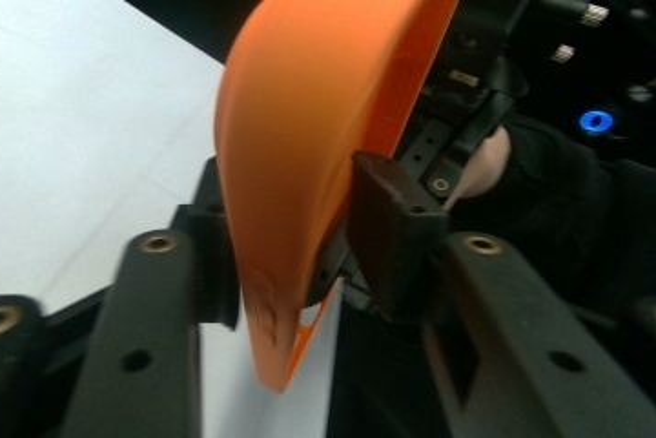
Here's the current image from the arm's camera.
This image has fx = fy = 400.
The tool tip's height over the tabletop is 18 cm.
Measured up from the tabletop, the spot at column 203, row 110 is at 0 cm.
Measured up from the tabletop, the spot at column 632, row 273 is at 16 cm.
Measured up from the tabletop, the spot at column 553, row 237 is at 15 cm.
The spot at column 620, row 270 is 15 cm above the tabletop.
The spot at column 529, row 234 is 15 cm above the tabletop.
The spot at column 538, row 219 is 16 cm above the tabletop.
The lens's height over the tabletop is 24 cm.
